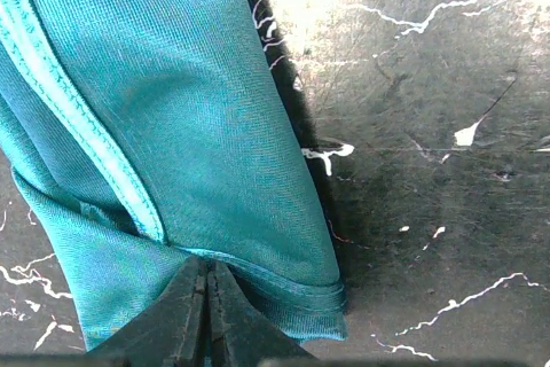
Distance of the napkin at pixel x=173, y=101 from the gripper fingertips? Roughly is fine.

2in

